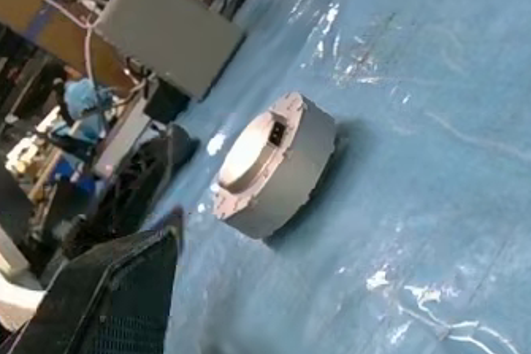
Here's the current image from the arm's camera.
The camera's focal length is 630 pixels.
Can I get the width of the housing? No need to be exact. Somewhere near 8 cm.
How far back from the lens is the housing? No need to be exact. Maybe 33 cm.
